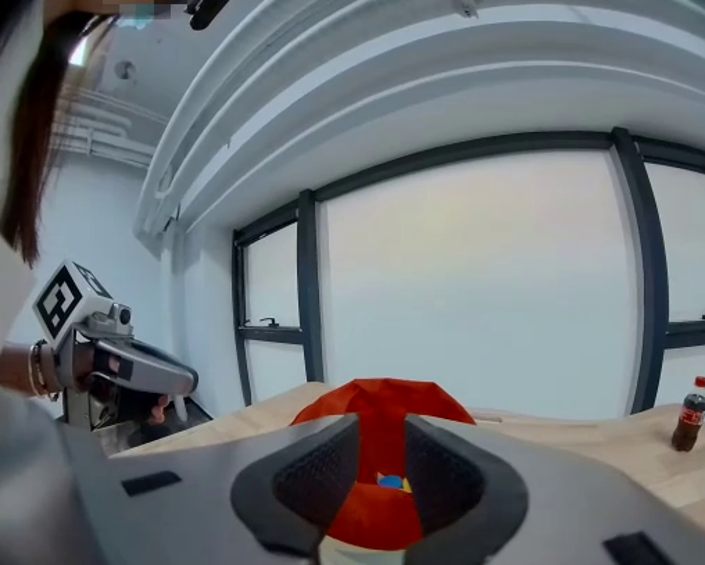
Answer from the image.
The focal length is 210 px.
### Work out how far the container @ <387, 393> is from the camera's viewpoint. (Unit: cm) Just the number.
21.3

### Work out how far pixel <458, 286> is from the camera's viewpoint. (Unit: cm) Just the number.
83.5

### Work out how far pixel <300, 408> is from the camera's viewpoint. (Unit: cm) Just the number.
61.0

### Work out how far pixel <312, 201> is from the camera's viewpoint. (Unit: cm) Just the number.
132.6

### Work out how far pixel <382, 404> is from the camera's viewpoint. (Unit: cm) Just the number.
21.4

